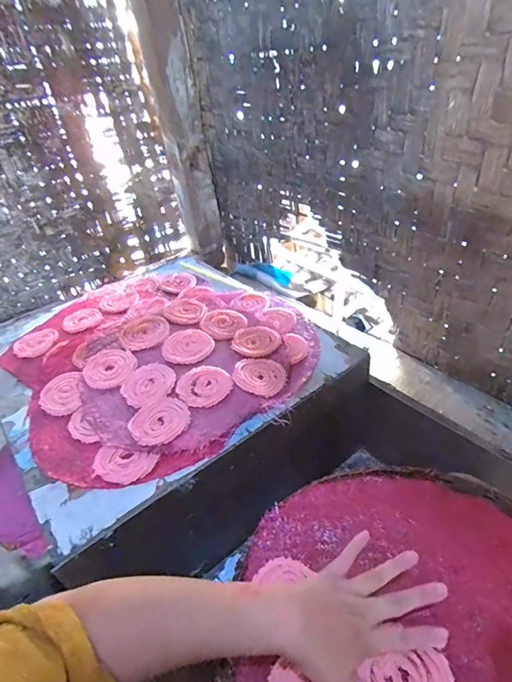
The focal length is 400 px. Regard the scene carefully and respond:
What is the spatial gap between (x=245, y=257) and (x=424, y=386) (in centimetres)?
70.1

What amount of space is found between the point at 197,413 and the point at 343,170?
1.894ft

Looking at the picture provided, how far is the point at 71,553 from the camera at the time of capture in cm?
45.0

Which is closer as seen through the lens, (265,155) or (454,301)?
(454,301)

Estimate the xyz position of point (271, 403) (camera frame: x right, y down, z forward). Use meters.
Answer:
(0.023, 0.092, 0.597)

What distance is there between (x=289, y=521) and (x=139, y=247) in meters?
1.020

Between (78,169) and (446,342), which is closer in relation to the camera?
(446,342)

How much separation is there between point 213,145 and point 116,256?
1.406 feet

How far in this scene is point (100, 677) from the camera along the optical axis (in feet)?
0.989

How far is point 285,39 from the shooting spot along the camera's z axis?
0.772 metres

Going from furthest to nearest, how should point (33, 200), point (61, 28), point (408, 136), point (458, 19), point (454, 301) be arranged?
point (33, 200), point (61, 28), point (454, 301), point (408, 136), point (458, 19)

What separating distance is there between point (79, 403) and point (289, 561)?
15.58 inches

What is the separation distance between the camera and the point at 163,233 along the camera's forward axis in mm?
1280

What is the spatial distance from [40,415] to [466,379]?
779mm

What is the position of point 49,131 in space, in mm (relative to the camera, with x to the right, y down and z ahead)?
(-522, -530, 1020)

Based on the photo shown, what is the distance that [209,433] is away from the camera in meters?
0.561

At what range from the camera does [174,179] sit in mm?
1197

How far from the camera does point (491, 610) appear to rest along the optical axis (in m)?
0.390

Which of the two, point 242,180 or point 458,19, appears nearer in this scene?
point 458,19

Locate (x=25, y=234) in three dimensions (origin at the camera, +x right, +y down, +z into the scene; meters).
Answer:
(-0.630, -0.291, 1.107)

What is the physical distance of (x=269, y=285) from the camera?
1245 mm

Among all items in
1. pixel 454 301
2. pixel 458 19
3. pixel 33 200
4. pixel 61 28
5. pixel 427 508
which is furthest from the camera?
pixel 33 200

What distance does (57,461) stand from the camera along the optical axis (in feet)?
1.814
